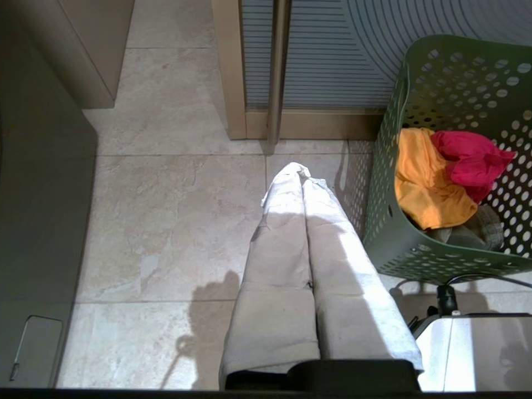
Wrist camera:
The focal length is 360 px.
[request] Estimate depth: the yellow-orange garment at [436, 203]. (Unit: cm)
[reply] 67.5 cm
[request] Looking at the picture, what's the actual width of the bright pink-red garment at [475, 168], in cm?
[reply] 14.4 cm
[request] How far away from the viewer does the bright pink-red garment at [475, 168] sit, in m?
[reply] 0.662 m
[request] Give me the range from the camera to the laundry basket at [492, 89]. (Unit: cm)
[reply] 65.6 cm
